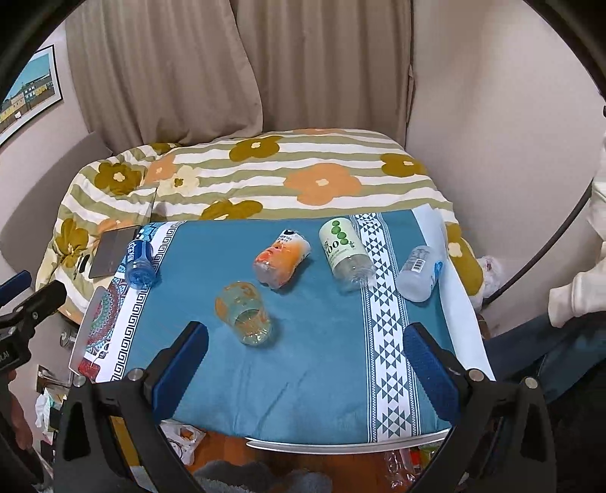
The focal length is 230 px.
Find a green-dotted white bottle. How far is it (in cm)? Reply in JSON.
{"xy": [352, 267], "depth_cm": 32.9}
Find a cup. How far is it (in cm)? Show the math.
Pixel: (238, 305)
Opposite edges: (226, 323), (263, 305)
Span in pixels = √((263 − 226)² + (323 − 305)²) = 41 px
Real span ≈ 5.0 cm
Distance from the camera = focal length × real span / span in pixels = 230 × 5.0 / 41 = 28.0 cm
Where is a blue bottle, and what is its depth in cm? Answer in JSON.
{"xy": [139, 274], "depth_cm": 35.0}
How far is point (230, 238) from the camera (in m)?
0.448
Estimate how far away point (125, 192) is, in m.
0.951
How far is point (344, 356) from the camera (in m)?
0.293
